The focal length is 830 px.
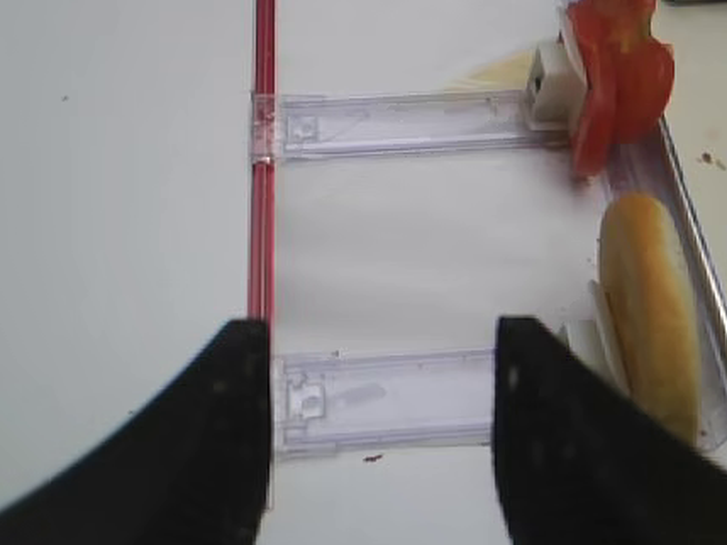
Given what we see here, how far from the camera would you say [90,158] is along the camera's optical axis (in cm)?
30.0

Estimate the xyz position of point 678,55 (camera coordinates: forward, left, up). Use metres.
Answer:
(0.324, -0.126, 0.087)

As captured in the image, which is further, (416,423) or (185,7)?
(185,7)

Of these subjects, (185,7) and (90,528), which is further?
(185,7)

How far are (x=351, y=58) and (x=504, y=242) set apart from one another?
97 mm

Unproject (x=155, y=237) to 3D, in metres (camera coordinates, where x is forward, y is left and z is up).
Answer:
(0.286, 0.071, 0.012)

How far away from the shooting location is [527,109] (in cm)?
31.0

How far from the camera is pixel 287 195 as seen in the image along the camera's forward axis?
0.295 meters

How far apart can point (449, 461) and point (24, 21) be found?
0.237 meters

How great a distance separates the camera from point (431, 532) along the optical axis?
0.249 meters

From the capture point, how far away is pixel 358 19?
0.330 m

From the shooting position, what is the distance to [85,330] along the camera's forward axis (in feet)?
0.892

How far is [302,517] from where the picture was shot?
9.90 inches

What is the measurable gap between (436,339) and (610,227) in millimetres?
66

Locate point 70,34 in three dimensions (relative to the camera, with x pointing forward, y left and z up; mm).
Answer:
(326, 117, 95)

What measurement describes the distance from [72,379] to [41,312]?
1.04 inches

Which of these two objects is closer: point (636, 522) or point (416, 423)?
point (636, 522)

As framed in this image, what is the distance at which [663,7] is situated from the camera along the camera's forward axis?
1.100 feet

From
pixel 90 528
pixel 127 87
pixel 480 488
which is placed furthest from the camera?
pixel 127 87

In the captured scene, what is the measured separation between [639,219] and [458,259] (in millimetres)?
70

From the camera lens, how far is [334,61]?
32.0 cm

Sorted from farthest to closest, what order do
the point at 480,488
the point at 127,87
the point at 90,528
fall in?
the point at 127,87 → the point at 480,488 → the point at 90,528

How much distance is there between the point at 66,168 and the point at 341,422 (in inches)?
5.31
